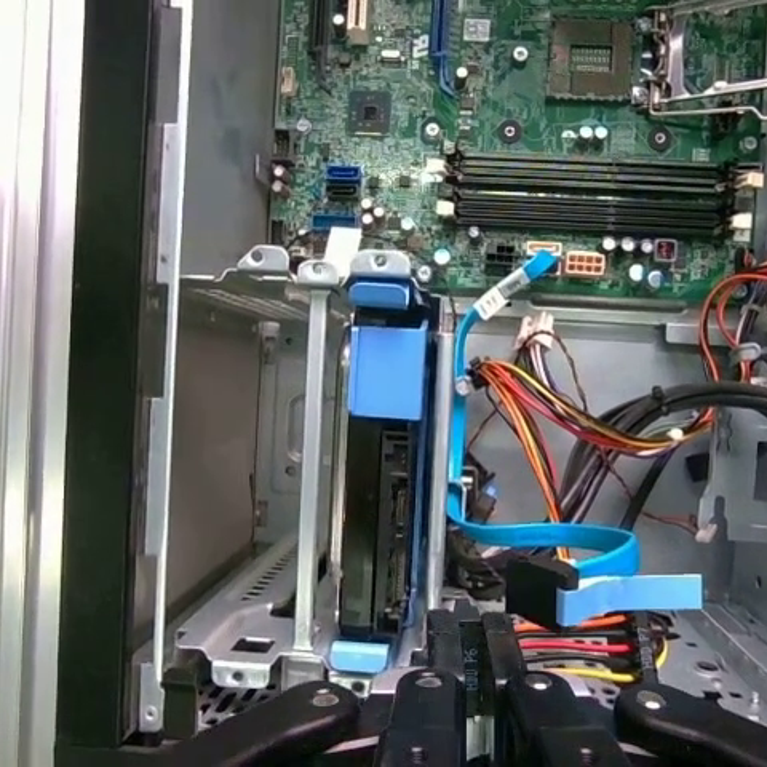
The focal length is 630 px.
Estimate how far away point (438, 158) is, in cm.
32.1
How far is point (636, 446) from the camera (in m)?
0.269
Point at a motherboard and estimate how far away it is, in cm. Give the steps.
Position in the image: (483, 135)
Opposite edges: (277, 132), (759, 159)
Size in the image = sqrt((759 - 277)^2 + (159 - 132)^2) = 483 px
Actual size ≈ 24.3 cm
Distance from the camera = focal length * actual size / size in the image = 630 * 24.3 / 483 = 31.7 cm
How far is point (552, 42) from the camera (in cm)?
31.9
